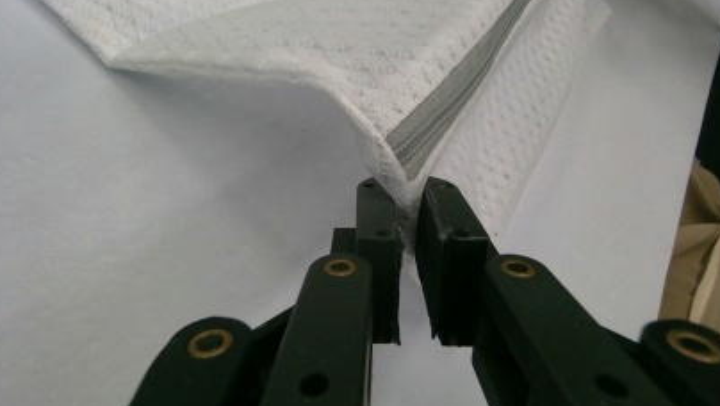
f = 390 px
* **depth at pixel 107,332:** 107 millimeters
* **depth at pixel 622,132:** 233 millimeters
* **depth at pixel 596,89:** 238 millimeters
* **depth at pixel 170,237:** 121 millimeters
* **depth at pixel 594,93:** 235 millimeters
